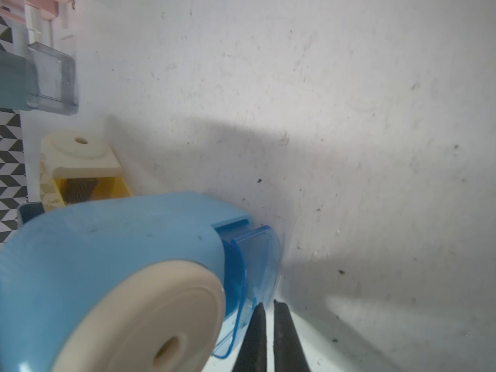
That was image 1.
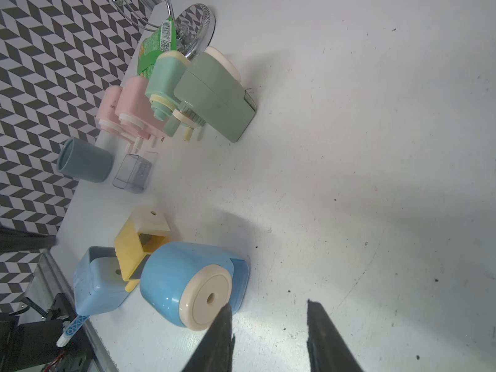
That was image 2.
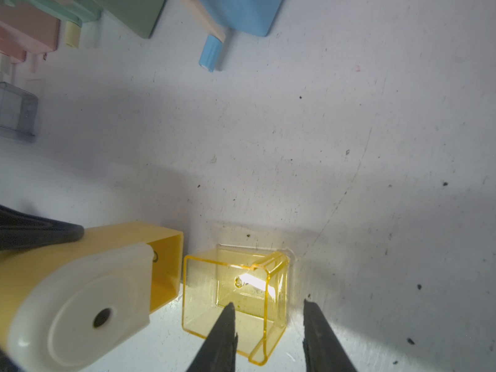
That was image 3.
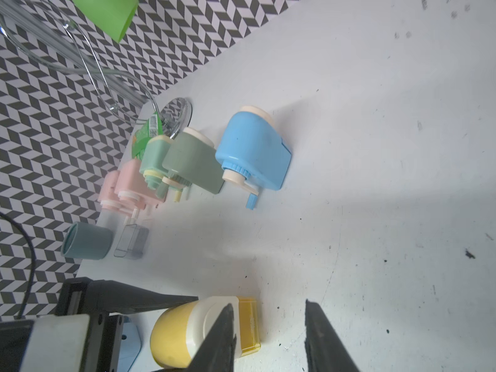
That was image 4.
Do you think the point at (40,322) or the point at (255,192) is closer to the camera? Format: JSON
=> {"answer": "point at (40,322)"}
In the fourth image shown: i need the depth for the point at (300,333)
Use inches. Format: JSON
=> {"answer_in": 7.5}
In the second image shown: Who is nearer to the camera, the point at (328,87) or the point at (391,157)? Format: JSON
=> {"answer": "point at (391,157)"}
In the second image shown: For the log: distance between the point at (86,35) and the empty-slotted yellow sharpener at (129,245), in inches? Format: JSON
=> {"answer_in": 24.2}
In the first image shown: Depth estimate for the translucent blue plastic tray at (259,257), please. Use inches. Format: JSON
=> {"answer_in": 3.8}
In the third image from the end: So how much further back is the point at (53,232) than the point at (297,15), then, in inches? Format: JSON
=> {"answer_in": 10.9}
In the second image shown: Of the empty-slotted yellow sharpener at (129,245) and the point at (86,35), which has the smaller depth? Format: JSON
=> {"answer": "empty-slotted yellow sharpener at (129,245)"}
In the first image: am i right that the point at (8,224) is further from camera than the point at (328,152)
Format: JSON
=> {"answer": true}
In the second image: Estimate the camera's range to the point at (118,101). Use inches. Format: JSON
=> {"answer_in": 13.6}
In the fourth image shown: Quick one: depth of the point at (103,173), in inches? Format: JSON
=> {"answer_in": 28.1}
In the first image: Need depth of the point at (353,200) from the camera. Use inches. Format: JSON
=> {"answer_in": 3.2}
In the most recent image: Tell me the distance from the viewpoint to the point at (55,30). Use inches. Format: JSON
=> {"answer_in": 22.9}
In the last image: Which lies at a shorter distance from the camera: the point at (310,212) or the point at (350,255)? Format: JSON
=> {"answer": "point at (350,255)"}
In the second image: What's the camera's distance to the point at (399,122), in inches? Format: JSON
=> {"answer_in": 7.4}
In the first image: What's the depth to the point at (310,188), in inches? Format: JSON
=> {"answer_in": 3.6}
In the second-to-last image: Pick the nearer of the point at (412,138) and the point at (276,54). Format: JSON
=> {"answer": "point at (412,138)"}
